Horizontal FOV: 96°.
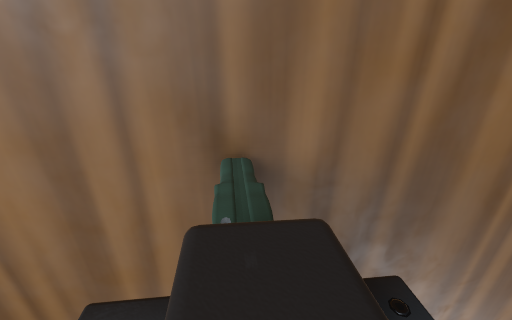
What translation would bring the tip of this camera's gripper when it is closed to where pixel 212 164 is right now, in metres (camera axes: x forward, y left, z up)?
(0.002, 0.018, 0.003)

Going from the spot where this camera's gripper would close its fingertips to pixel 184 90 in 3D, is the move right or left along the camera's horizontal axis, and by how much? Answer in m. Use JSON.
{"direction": "left", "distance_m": 0.031}

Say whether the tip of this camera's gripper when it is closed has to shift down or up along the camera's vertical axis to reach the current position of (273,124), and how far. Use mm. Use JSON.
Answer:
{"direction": "up", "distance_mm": 31}

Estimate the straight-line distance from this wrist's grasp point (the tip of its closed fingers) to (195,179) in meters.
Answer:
0.03

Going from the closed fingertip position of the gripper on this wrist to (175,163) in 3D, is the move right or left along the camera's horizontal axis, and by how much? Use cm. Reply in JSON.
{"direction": "left", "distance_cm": 4.4}

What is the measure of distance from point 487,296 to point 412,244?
155mm

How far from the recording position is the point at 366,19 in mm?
141

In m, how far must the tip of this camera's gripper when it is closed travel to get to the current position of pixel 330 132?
0.07

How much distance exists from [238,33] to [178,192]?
11.8 cm

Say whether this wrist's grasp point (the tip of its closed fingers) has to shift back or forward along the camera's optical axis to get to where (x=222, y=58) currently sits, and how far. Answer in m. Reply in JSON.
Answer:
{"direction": "back", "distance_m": 0.026}

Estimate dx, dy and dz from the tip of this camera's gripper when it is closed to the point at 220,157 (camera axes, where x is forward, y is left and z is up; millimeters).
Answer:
(1, 12, 8)

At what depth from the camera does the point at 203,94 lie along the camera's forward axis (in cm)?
14.9

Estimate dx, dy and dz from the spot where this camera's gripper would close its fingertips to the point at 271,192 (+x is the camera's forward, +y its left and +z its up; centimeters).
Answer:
(1.7, -2.7, -2.0)

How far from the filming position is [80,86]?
140 mm

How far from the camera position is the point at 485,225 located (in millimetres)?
226

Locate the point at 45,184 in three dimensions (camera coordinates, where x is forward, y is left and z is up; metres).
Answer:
(0.164, 0.148, -0.017)

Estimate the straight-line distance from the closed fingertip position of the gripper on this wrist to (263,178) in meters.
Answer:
0.02

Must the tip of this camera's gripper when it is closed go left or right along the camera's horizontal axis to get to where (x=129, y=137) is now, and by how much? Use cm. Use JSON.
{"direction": "left", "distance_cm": 7.1}

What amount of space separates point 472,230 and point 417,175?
0.332 ft

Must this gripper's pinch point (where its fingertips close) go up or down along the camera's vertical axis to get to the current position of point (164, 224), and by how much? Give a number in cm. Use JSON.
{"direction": "down", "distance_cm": 4.6}
